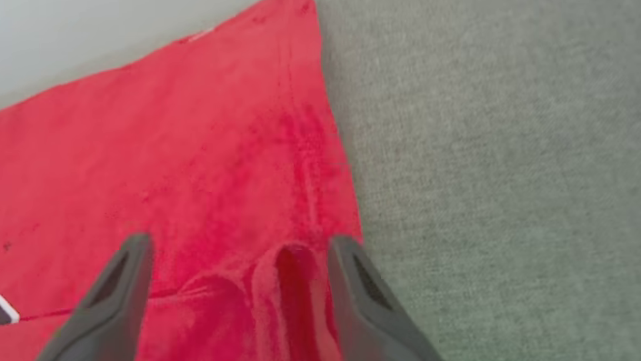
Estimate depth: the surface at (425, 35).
The depth is 202 millimetres.

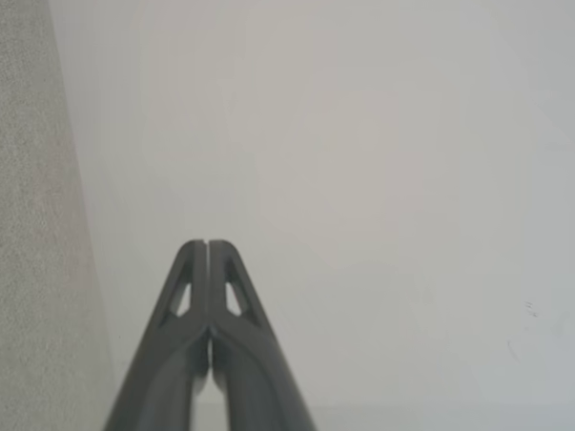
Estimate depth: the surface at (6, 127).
The depth is 254 millimetres.

